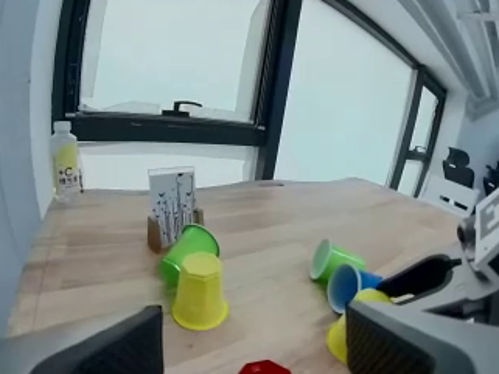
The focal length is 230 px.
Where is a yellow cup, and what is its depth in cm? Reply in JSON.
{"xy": [199, 304], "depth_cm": 25.3}
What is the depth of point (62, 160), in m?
0.464
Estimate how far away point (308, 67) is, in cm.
117.8
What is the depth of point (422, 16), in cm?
112.8
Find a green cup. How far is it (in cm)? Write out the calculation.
Location: (195, 238)
Edges: (160, 272), (211, 234)
Span in pixels = √((211 - 160)² + (272 - 234)²) = 64 px
Physical span ≈ 9.3 cm
Distance from the camera = focal length · physical span / span in pixels = 230 · 9.3 / 64 = 33.4 cm
